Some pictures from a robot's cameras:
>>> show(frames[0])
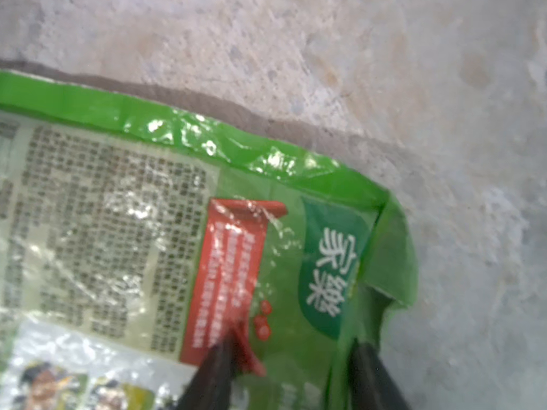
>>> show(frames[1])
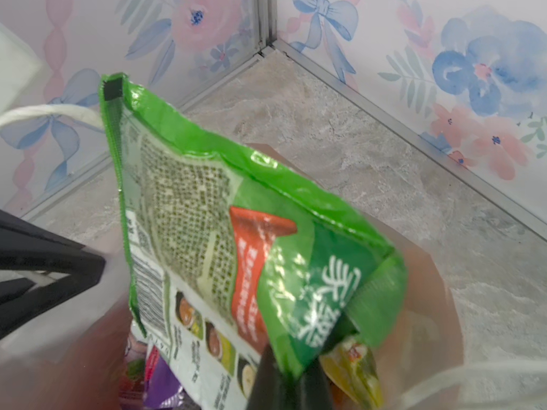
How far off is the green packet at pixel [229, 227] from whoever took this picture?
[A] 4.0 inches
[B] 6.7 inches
[A] 4.0 inches
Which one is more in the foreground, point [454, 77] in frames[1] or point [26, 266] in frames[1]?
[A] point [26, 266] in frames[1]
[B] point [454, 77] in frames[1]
[A] point [26, 266] in frames[1]
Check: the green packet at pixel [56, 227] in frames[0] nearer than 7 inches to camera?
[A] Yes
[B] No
[A] Yes
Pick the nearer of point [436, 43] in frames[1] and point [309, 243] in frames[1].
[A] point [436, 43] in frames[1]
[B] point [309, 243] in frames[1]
[B] point [309, 243] in frames[1]
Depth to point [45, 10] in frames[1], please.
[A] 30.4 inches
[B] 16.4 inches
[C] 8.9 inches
[B] 16.4 inches
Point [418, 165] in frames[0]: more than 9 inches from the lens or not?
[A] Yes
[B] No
[B] No
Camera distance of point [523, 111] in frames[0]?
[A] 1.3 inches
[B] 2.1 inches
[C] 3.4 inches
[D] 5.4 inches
[C] 3.4 inches
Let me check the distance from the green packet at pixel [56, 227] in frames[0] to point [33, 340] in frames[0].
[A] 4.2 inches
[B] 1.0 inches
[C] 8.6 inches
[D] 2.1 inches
[B] 1.0 inches
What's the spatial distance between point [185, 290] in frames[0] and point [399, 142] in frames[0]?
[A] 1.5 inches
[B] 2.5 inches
[B] 2.5 inches
